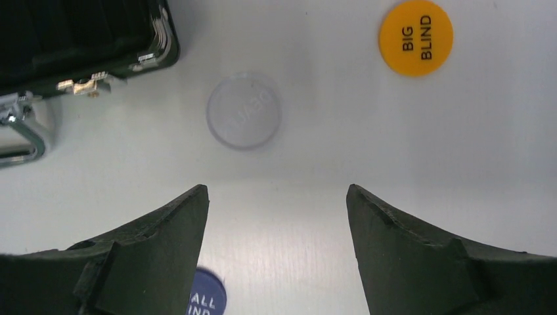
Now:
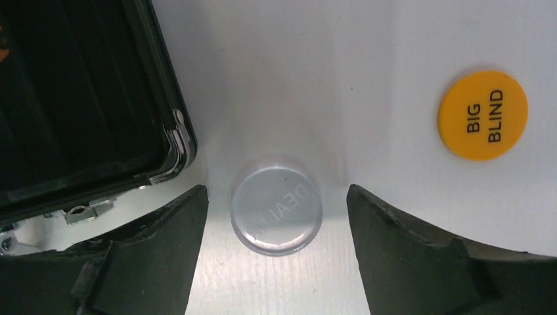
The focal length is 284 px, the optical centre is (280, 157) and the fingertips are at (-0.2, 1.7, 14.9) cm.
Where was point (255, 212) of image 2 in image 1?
[227, 114]
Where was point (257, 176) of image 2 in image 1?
[228, 82]
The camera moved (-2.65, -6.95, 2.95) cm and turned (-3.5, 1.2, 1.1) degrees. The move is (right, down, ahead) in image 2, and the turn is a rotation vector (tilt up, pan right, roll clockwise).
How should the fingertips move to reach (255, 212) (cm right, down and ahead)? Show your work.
Match in image 1: (227, 114)
Lens distortion: small
Without the rotation = (227, 114) rotated by (3.5, -1.2, -1.1) degrees = (219, 97)
Parallax in y = 97 - 212 = -115 px
Pixels from centre = 97 - 157 = -60 px
Depth = (focal length * move down - pixels from centre * move ahead) / parallax = (284 * (-6.95) - (-60) * 2.95) / (-115) = (-1973.8 - (-177)) / (-115) = -1796.8 / (-115) = 15.6 cm
Right of the camera = (x - centre x) * depth / focal length = (255 - 280) * 15.6 / 284 = -1.4 cm
Down from the camera = (y - centre y) * depth / focal length = (212 - 157) * 15.6 / 284 = 3.0 cm
Offset = (right, down, depth) - fingertips = (-1.4, 3.0, 15.6) - (-0.2, 1.7, 14.9) = (-1.2, 1.3, 0.7) cm
Between the fingers? maybe
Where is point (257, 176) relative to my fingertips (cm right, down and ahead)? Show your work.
Match in image 1: (228, 82)
Lens distortion: small
Without the rotation = (228, 82) rotated by (3.5, -1.2, -1.1) degrees = (219, 64)
Parallax in y = 64 - 176 = -112 px
Pixels from centre = 64 - 157 = -93 px
Depth = (focal length * move down - pixels from centre * move ahead) / parallax = (284 * (-6.95) - (-93) * 2.95) / (-112) = (-1973.8 - (-274.35)) / (-112) = -1699.45 / (-112) = 15.2 cm
Right of the camera = (x - centre x) * depth / focal length = (257 - 280) * 15.2 / 284 = -1.2 cm
Down from the camera = (y - centre y) * depth / focal length = (176 - 157) * 15.2 / 284 = 1.0 cm
Offset = (right, down, depth) - fingertips = (-1.2, 1.0, 15.2) - (-0.2, 1.7, 14.9) = (-1.0, -0.7, 0.3) cm
Between the fingers? maybe
